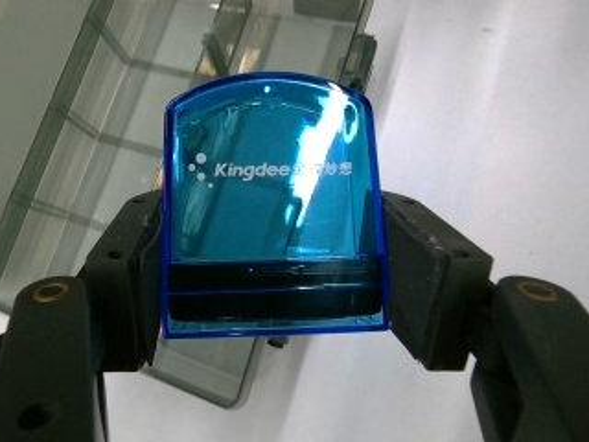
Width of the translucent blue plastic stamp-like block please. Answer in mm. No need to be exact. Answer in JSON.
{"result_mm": 46}
